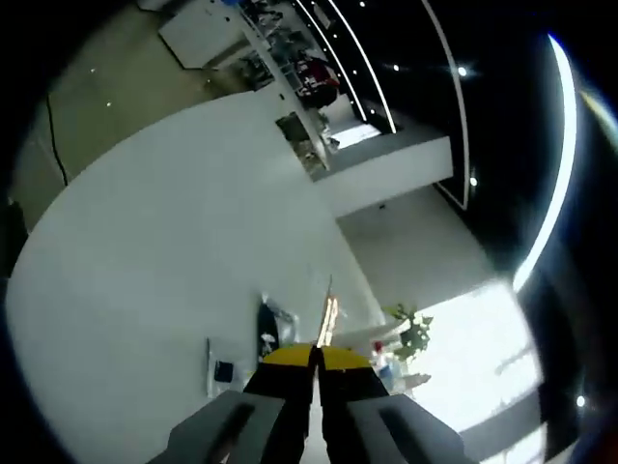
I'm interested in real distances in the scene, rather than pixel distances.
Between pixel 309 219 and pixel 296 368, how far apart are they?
0.603m

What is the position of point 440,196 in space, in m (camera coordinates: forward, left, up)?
(3.065, -2.167, 0.988)

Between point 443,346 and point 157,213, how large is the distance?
270.4 centimetres

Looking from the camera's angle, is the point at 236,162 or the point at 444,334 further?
the point at 444,334

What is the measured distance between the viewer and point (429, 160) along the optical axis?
2315 millimetres

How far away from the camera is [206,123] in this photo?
272mm

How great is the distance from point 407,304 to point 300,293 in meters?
2.423

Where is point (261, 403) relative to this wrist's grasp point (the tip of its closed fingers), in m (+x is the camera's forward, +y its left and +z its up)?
(-0.071, 0.017, -0.001)

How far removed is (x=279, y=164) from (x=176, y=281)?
51.2 centimetres

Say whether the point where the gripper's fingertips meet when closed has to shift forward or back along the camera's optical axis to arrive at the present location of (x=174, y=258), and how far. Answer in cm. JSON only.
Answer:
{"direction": "forward", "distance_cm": 4.2}

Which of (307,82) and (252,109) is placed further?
(307,82)

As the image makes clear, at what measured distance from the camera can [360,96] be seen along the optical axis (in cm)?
451.3

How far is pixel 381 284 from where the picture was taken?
273.6 centimetres

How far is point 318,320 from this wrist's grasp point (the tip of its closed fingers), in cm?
33.3

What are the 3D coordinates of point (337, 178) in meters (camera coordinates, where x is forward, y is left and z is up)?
(2.517, -0.245, 0.957)

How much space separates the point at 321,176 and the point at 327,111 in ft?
13.343

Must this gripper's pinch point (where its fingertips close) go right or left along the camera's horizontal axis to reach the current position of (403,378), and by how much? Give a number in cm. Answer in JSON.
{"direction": "right", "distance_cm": 46.3}

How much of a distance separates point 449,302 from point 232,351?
107.47 inches

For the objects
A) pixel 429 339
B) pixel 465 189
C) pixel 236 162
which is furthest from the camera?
pixel 465 189

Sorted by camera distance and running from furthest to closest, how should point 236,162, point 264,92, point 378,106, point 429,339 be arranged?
point 378,106
point 264,92
point 429,339
point 236,162

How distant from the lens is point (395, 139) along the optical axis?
241.2 centimetres

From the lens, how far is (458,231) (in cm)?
261.6

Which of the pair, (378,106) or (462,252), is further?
(378,106)

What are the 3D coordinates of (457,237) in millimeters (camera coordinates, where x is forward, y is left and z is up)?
(2574, -2095, 230)

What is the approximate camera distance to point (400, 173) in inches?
97.36

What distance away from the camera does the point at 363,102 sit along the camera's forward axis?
15.155 ft

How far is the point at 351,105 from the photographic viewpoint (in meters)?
4.922
